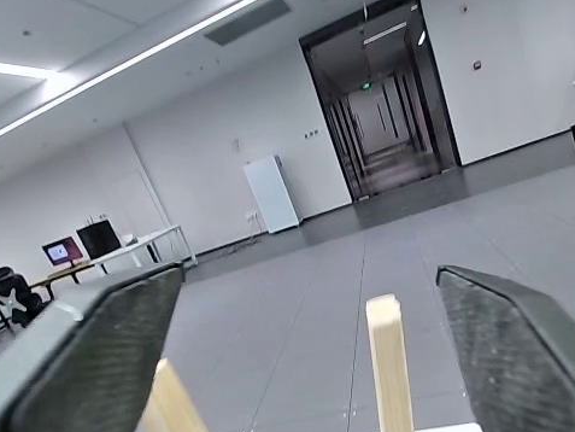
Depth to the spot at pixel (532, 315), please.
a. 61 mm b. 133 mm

a

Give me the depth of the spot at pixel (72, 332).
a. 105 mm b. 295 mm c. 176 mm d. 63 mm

d

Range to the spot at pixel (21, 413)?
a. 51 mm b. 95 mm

a

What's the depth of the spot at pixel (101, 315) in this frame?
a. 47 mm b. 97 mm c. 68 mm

c

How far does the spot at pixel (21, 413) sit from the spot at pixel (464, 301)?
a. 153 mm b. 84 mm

b

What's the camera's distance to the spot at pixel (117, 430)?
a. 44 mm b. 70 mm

b

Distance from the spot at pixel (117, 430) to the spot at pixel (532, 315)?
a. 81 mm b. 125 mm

a

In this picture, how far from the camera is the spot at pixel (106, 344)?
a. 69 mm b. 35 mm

a

